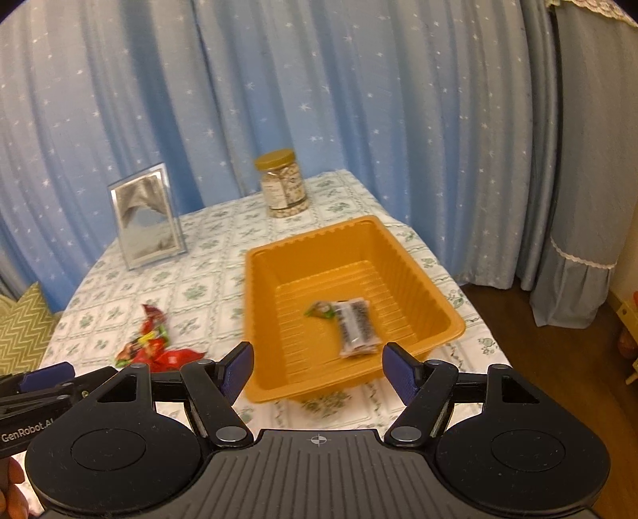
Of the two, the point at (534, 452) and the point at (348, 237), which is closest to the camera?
The point at (534, 452) is closer.
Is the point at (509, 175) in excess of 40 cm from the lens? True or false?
true
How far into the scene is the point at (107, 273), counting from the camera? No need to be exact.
Somewhere near 66 cm.
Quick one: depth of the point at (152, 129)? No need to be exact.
It's 74 cm away.
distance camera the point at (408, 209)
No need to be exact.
Estimated at 106 cm.
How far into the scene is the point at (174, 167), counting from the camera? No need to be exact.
Looks like 83 cm.
